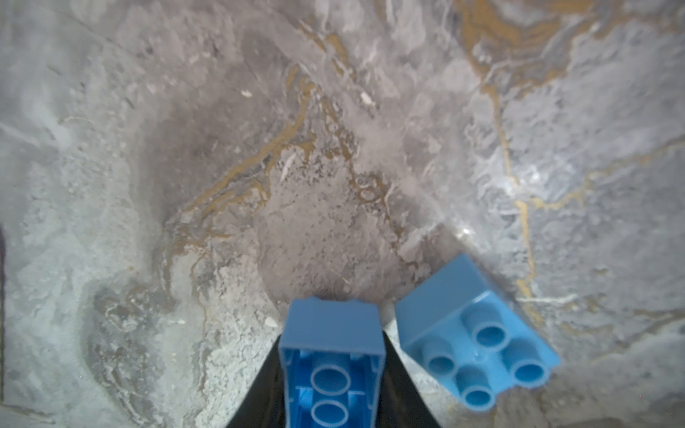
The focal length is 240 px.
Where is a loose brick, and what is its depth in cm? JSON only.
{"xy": [478, 334], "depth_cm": 6.8}
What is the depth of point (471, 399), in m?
0.075
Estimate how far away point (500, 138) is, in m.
0.068
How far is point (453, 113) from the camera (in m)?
0.068
